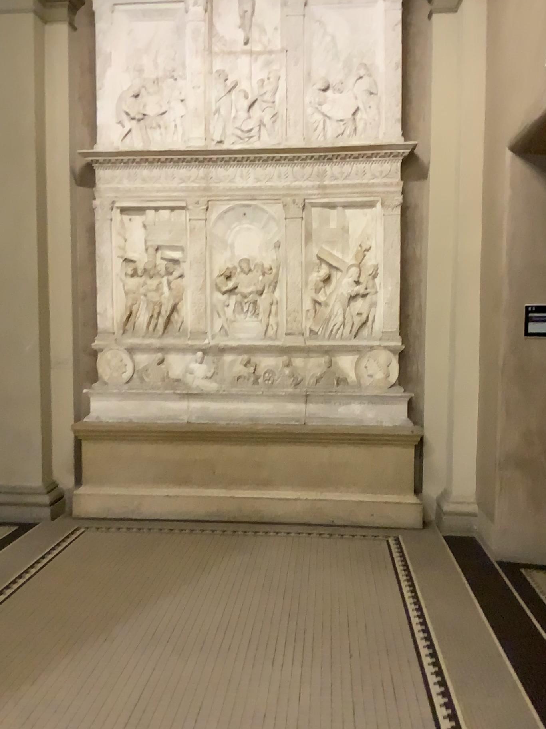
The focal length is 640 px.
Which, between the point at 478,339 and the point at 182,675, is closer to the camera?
the point at 182,675

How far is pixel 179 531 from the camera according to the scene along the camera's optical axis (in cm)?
475

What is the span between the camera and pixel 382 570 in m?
4.03

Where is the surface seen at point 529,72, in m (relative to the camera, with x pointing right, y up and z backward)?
(1.42, 1.61, -3.51)

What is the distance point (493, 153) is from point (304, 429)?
2390 mm

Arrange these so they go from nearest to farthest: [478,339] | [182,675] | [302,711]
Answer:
[302,711], [182,675], [478,339]

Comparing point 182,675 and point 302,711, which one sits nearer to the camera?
point 302,711

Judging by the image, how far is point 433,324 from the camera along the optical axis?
4.98 meters

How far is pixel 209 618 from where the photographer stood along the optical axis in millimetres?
3373

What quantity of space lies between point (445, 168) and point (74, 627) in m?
4.09

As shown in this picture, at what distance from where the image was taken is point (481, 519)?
467cm

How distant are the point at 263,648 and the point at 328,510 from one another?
1.91 m

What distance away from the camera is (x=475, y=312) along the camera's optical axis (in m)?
4.67

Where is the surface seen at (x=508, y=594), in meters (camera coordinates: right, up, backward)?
(1.36, -1.32, -3.67)

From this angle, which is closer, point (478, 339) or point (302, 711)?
point (302, 711)

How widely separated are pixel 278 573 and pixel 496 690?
1.58 metres

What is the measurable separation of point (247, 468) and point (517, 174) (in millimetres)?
2839

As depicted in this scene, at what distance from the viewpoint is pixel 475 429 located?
15.5ft

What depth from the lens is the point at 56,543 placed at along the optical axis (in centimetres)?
445

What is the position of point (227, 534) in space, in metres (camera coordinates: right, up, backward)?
(-0.34, -1.26, -4.72)

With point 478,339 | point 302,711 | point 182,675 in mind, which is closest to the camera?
point 302,711

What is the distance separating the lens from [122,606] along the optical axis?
350cm

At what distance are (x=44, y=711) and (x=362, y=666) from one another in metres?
1.37
